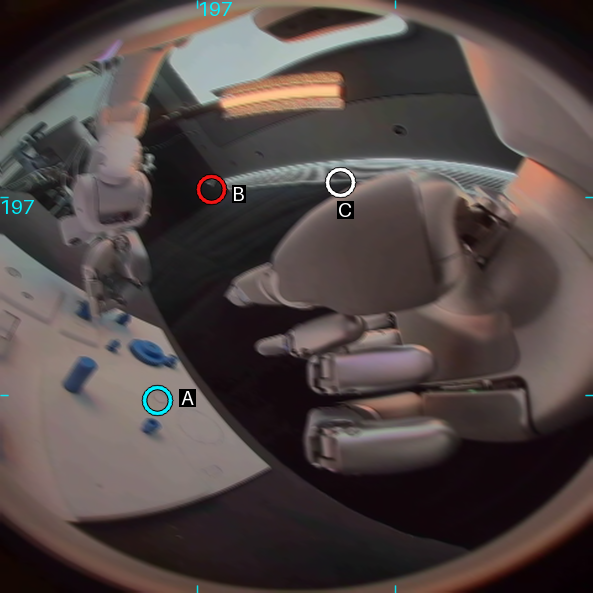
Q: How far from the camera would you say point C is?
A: The depth is 136 cm.
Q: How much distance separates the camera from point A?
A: Its depth is about 18 cm.
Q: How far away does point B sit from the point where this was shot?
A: Maybe 211 cm.
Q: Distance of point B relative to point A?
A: Around 282 cm.
